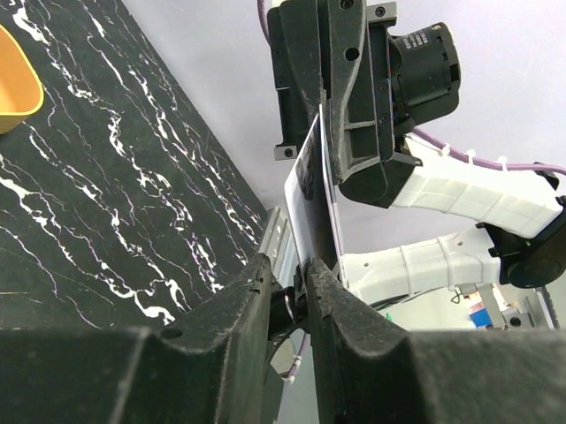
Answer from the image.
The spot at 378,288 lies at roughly 19.2 inches from the camera.
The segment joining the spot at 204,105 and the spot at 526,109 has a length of 22.1 inches.
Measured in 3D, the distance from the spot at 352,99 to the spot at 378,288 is 12.5 inches.
